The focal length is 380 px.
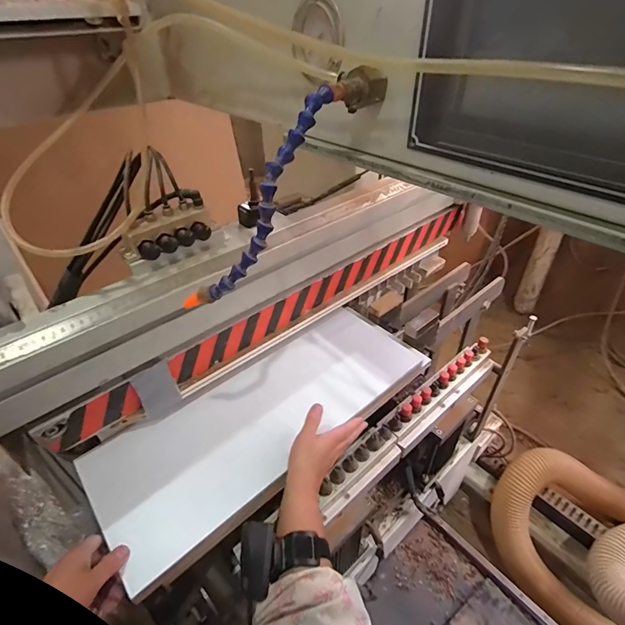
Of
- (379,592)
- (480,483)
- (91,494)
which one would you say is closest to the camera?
(91,494)

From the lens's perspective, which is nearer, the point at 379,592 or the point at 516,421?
the point at 379,592

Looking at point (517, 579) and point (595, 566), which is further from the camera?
point (517, 579)

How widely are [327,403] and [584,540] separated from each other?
108.6 cm

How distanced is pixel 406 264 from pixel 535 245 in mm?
1435

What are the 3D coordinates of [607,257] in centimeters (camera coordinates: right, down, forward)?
(135.6, -25.2, 174.4)

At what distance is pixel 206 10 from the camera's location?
1.250 ft

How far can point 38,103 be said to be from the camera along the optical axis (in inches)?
22.74

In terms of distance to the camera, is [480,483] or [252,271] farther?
[480,483]

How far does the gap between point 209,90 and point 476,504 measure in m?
1.573

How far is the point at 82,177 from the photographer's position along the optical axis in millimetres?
840

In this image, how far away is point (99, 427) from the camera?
1.704ft

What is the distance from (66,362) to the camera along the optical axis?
0.445 metres

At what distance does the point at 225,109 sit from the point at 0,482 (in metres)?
1.179

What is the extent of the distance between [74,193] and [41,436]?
0.612 m

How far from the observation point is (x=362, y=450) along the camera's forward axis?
707 mm

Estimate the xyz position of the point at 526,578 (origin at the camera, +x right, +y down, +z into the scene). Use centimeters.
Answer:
(65.3, 81.2, 115.9)

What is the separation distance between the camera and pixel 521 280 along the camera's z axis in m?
2.070

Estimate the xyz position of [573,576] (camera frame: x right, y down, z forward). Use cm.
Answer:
(87.9, 88.7, 127.7)

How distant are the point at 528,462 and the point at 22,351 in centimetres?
141.2

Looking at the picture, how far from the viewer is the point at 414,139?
1.174 feet

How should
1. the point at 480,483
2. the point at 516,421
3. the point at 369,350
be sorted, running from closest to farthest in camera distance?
the point at 369,350, the point at 480,483, the point at 516,421

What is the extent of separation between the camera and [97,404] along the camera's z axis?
1.643 ft
